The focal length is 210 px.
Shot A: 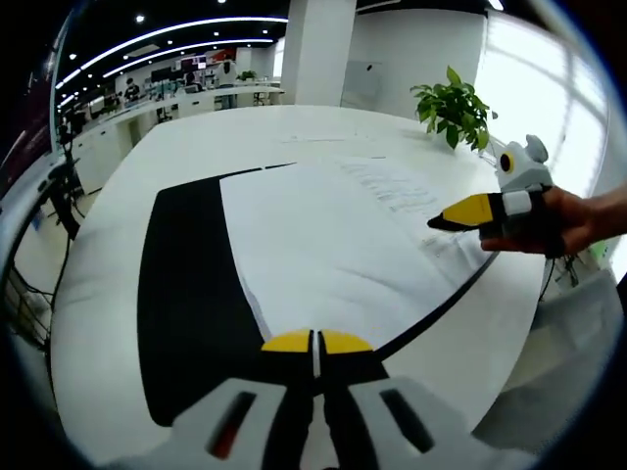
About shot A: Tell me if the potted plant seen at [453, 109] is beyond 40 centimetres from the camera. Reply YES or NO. YES
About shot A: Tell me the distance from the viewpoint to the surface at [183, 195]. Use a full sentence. The surface at [183, 195] appears at a camera distance of 25.5 centimetres.
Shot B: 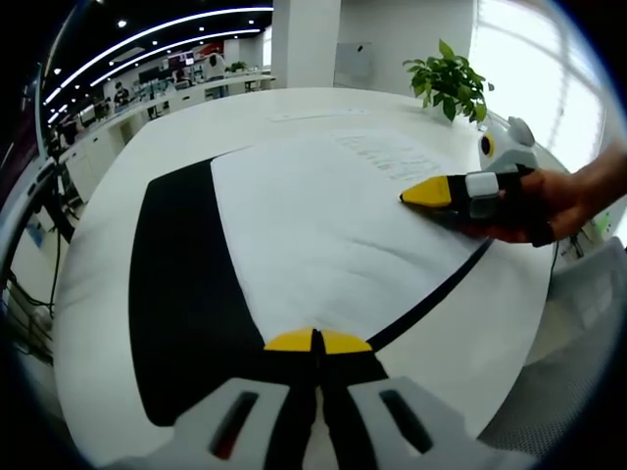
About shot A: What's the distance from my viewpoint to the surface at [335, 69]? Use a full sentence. The surface at [335, 69] has a depth from the camera of 218.2 centimetres.
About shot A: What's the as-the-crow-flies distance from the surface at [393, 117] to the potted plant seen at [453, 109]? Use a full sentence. From the surface at [393, 117] to the potted plant seen at [453, 109] it is 60.2 centimetres.
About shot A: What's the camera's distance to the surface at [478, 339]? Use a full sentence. The camera sees the surface at [478, 339] at a depth of 14.2 centimetres.
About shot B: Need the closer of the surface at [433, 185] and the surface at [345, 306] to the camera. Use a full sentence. Looking at the surface at [433, 185] and the surface at [345, 306], the camera sits closer to the surface at [345, 306].
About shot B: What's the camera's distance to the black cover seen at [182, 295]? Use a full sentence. The camera sees the black cover seen at [182, 295] at a depth of 13.0 centimetres.
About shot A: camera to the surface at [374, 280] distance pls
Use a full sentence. The surface at [374, 280] appears at a camera distance of 18.1 centimetres.
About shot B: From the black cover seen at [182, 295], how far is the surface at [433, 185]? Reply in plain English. Straight-line distance, the black cover seen at [182, 295] to the surface at [433, 185]: 23.6 centimetres.
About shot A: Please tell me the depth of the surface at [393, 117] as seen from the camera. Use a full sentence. The surface at [393, 117] lies at roughly 111.7 centimetres from the camera.
